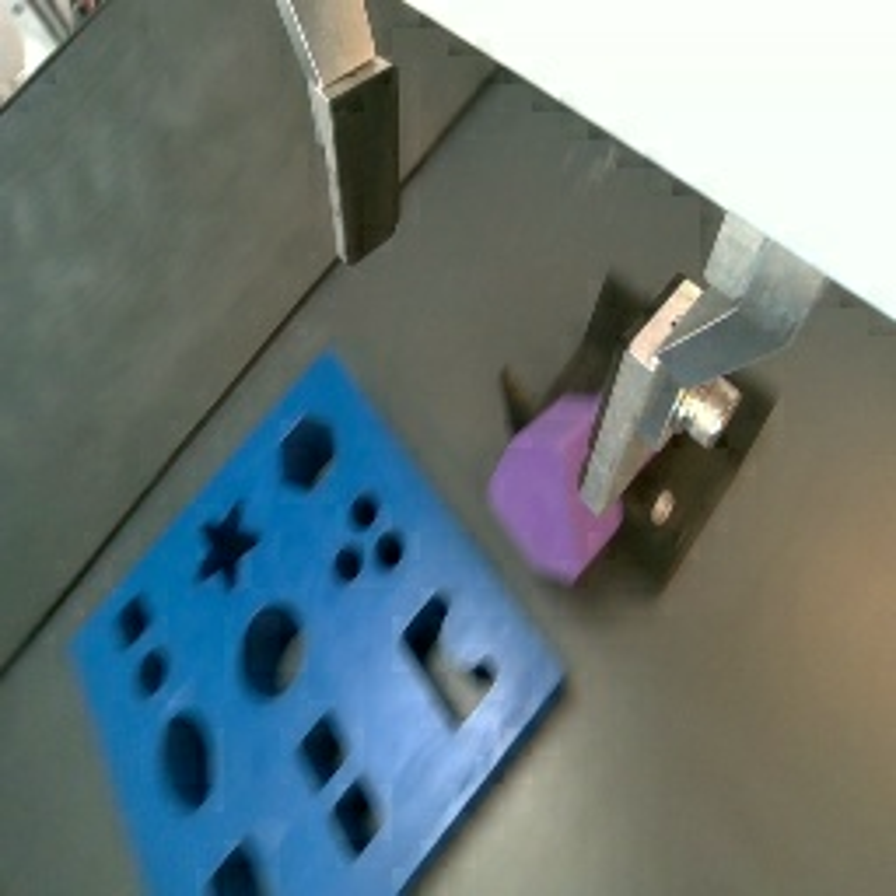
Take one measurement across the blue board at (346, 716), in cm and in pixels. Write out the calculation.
Real size ≈ 23.9 cm
Opposite edges: (156, 547), (460, 817)
Apparent size = sqrt((460 - 156)^2 + (817 - 547)^2) = 407 px
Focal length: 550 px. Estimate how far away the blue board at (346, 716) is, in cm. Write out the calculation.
Distance from the camera = focal length * real size / apparent size = 550 * 23.9 / 407 = 32.3 cm
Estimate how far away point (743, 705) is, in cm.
30.2
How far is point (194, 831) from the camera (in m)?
0.303
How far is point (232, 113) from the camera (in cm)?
43.0
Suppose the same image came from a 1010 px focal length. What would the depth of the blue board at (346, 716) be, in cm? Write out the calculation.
Distance from the camera = focal length * real size / apparent size = 1010 * 23.9 / 407 = 59.3 cm
